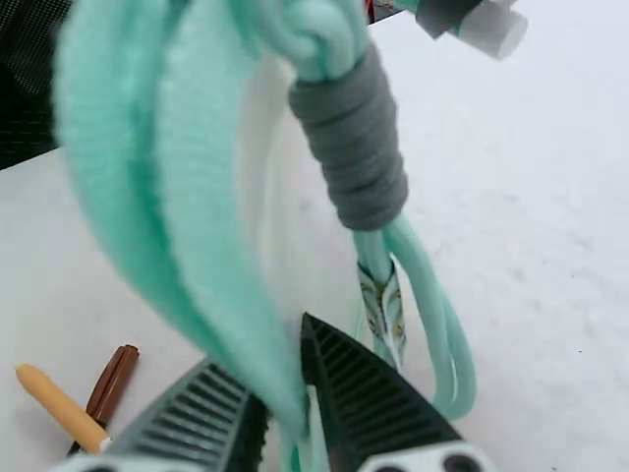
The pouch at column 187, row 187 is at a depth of 11 cm.
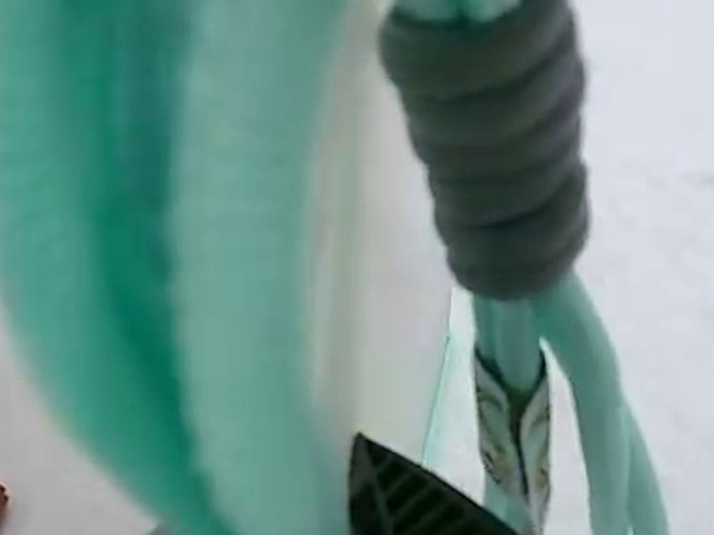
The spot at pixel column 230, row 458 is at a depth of 9 cm.
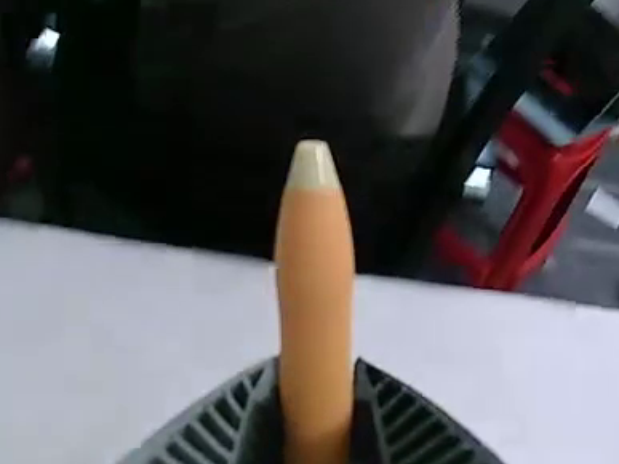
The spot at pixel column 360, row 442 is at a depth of 12 cm.
